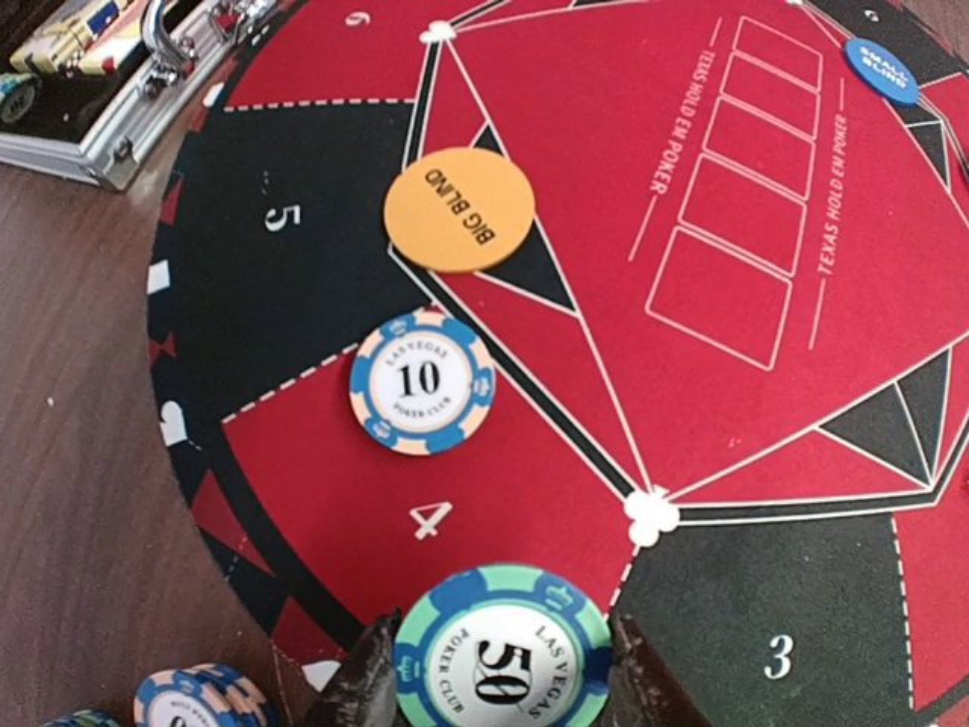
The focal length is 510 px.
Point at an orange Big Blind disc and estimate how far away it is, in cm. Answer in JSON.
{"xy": [459, 209], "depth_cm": 15.7}
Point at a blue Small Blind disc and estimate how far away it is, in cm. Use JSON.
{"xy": [881, 68], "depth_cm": 18.3}
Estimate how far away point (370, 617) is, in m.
0.130
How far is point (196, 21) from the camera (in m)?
0.162
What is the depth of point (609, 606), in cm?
13.0
